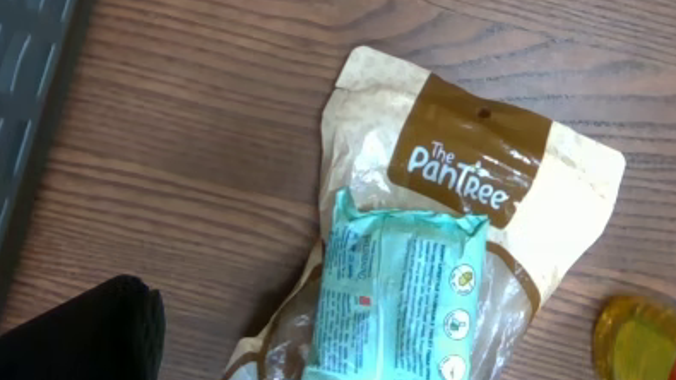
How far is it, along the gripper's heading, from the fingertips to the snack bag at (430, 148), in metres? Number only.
0.166
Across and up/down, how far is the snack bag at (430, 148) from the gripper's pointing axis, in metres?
0.005 to the right and 0.062 down
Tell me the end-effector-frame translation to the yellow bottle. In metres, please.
0.103 to the right, 0.140 down and 0.108 forward
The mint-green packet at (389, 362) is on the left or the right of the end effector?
left
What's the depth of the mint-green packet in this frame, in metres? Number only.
0.245
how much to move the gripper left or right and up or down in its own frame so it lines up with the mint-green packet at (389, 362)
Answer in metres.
0.013 to the left and 0.134 down
